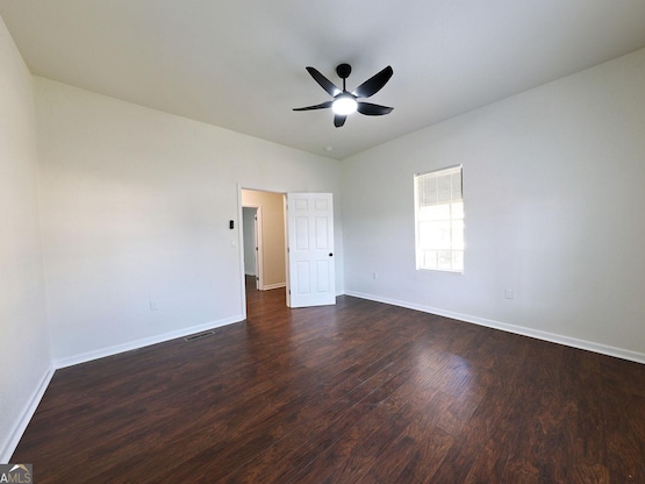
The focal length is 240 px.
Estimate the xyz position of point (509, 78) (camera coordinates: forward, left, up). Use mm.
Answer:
(2565, -2040, 1773)

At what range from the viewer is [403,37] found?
79.5 inches

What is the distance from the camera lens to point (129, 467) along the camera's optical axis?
1.46 m

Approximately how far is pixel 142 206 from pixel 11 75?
4.68 feet

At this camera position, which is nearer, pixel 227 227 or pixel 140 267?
pixel 140 267

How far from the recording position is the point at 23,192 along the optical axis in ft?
7.07

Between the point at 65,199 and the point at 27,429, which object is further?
the point at 65,199

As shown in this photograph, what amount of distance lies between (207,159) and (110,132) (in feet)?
3.44

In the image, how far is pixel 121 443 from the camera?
1.63 metres

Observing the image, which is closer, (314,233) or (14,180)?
(14,180)

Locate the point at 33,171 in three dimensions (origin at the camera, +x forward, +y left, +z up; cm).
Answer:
(243, 276, 67)

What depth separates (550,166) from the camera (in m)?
2.67

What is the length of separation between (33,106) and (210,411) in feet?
11.0

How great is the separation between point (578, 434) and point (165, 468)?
252cm

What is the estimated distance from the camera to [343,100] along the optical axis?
7.66 feet

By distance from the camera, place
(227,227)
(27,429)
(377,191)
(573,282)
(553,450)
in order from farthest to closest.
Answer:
(377,191) > (227,227) > (573,282) > (27,429) > (553,450)

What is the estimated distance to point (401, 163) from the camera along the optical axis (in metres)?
4.17

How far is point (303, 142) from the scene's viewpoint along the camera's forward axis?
430 centimetres

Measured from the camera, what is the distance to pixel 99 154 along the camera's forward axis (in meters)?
2.84

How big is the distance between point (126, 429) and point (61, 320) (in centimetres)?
169

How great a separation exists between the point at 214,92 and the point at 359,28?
1751mm

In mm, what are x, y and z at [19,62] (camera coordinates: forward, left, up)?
(2196, 2619, 1558)

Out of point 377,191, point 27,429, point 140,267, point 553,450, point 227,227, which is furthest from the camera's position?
point 377,191
